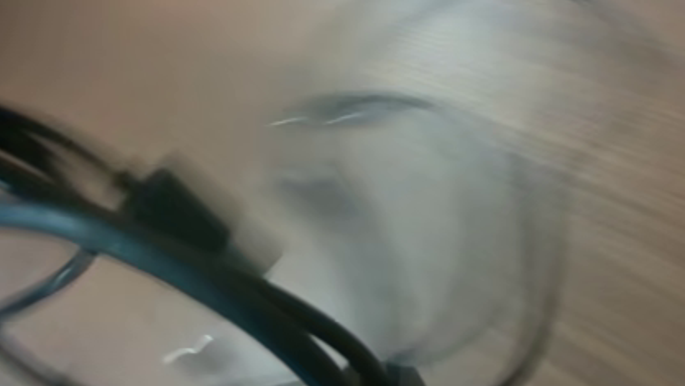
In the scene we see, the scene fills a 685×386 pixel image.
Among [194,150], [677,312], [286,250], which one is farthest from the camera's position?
[194,150]

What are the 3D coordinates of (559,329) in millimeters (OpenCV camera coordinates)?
(96, 60, 227)

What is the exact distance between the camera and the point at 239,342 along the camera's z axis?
35.1 cm

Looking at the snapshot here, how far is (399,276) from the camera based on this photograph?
0.279 meters

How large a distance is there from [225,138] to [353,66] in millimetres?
113

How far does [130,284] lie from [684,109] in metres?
0.392

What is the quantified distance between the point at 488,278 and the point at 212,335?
204mm

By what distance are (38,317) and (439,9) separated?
1.525 feet

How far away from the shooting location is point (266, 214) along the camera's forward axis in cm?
34.1

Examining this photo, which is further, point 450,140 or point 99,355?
point 99,355

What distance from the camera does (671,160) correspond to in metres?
0.204

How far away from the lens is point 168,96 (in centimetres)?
41.2

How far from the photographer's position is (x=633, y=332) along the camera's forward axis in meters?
0.209

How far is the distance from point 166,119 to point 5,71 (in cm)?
29.8

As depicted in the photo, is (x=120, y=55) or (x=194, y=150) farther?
(x=120, y=55)

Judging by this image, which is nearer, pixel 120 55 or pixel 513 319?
pixel 513 319

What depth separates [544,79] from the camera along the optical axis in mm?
238

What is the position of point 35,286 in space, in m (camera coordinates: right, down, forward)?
(-0.291, 0.089, 0.527)

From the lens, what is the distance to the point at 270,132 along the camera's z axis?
1.128 feet

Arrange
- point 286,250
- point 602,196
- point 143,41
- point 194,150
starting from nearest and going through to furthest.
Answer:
point 602,196 → point 286,250 → point 194,150 → point 143,41

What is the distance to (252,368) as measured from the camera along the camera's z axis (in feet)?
1.122

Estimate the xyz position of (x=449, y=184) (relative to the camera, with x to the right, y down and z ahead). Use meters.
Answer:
(0.054, -0.004, 0.264)

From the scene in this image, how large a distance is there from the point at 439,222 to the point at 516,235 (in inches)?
1.60
